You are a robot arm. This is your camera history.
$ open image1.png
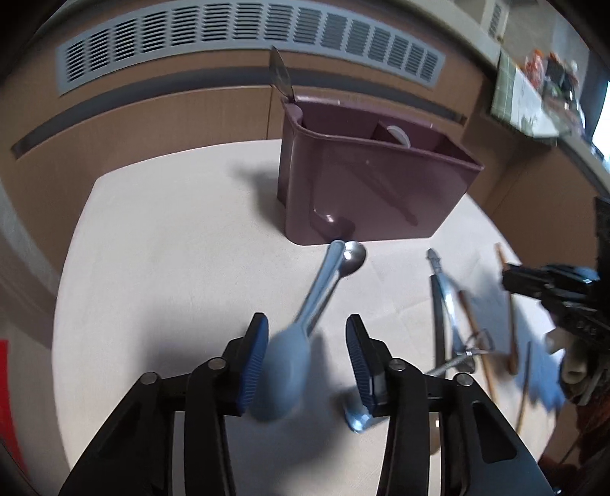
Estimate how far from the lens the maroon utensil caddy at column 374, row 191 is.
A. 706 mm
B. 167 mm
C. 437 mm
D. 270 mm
B. 167 mm
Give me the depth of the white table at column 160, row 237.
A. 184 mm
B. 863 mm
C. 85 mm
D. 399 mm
A. 184 mm
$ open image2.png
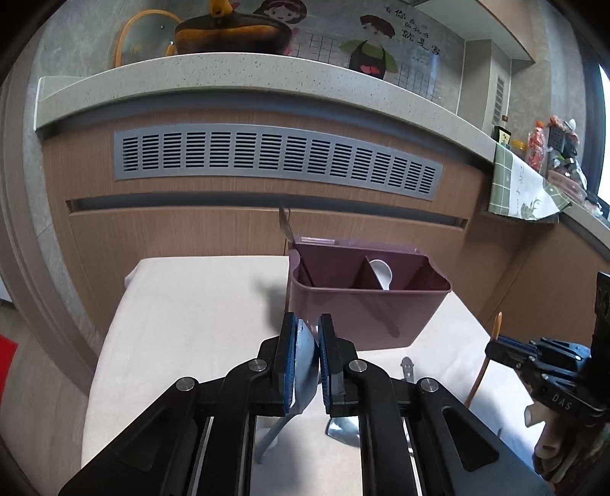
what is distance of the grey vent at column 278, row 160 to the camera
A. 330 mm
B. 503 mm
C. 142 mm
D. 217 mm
A. 330 mm
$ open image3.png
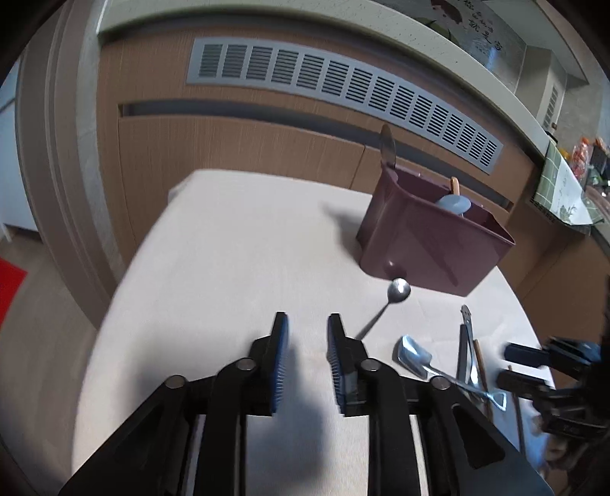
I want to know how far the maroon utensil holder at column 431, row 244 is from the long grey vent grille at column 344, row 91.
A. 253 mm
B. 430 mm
A. 253 mm
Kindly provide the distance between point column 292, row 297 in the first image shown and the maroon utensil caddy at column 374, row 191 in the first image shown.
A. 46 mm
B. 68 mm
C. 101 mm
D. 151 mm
C. 101 mm
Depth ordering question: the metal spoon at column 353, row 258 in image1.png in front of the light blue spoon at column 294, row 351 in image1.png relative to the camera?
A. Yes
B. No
B. No
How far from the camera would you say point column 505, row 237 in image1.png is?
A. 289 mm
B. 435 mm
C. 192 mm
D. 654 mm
D. 654 mm
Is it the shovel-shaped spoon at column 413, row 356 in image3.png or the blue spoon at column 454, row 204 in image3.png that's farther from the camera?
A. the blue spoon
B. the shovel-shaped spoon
A. the blue spoon
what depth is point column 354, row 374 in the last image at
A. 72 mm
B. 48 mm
A. 72 mm
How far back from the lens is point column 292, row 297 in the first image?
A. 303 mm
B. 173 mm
B. 173 mm
